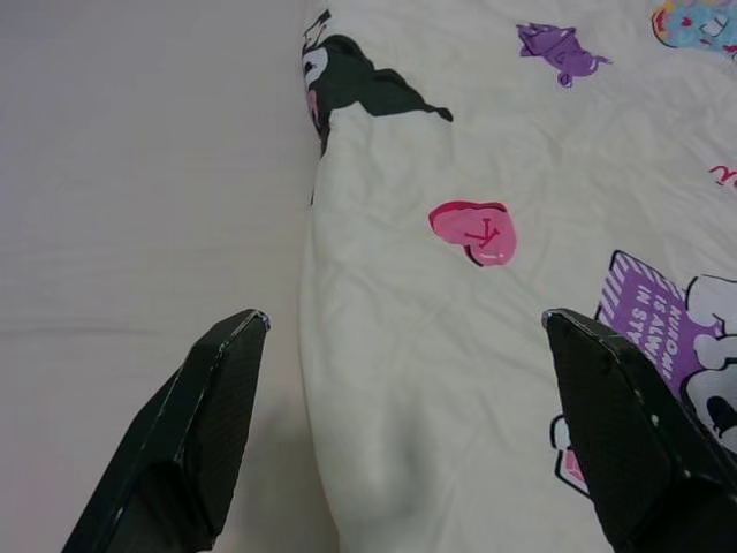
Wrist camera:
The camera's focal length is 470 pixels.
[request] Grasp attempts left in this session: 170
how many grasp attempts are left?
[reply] There are 170 grasp attempts left.
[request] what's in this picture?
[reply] A white fabric cover with colorful cartoon prints lies over a plain pale surface, with a dark gripper reaching in from the bottom.
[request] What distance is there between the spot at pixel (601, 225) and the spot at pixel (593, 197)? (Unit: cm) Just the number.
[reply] 3.1
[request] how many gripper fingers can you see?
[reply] Two gripper fingers are visible.
